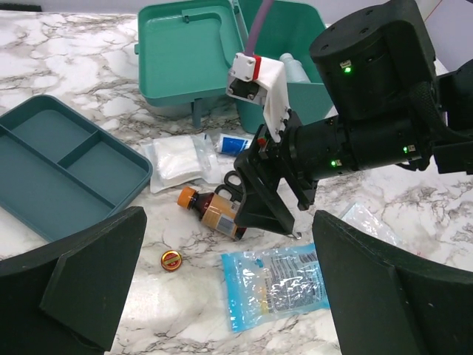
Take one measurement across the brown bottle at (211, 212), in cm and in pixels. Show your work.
Physical size ≈ 4.2 cm
Opposite edges: (206, 224), (220, 196)
Size in pixels = sqrt((220 - 206)^2 + (224 - 196)^2) = 31 px
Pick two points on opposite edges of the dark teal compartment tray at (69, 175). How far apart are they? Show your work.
Physical size ≈ 16.2 cm
Opposite edges: (24, 223), (91, 123)
Size in pixels = sqrt((91 - 24)^2 + (223 - 123)^2) = 120 px
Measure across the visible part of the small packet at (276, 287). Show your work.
Physical size ≈ 8.7 cm
Opposite edges: (271, 249), (280, 318)
Size in pixels = sqrt((280 - 271)^2 + (318 - 249)^2) = 70 px
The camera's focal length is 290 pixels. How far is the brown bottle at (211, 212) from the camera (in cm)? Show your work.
Depth = focal length * physical size / size in pixels = 290 * 4.2 / 31 = 39.3 cm
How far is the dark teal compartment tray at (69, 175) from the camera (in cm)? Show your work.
Depth = focal length * physical size / size in pixels = 290 * 16.2 / 120 = 39.1 cm
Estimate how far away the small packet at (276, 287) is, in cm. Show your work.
Depth = focal length * physical size / size in pixels = 290 * 8.7 / 70 = 36.0 cm
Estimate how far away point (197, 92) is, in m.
0.40
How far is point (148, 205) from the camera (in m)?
0.41
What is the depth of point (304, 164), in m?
0.27
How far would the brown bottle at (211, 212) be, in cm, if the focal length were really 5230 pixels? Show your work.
Depth = focal length * physical size / size in pixels = 5230 * 4.2 / 31 = 708.6 cm
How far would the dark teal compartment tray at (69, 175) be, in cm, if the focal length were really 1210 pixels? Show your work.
Depth = focal length * physical size / size in pixels = 1210 * 16.2 / 120 = 163.3 cm
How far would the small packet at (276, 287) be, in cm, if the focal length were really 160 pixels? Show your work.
Depth = focal length * physical size / size in pixels = 160 * 8.7 / 70 = 19.9 cm
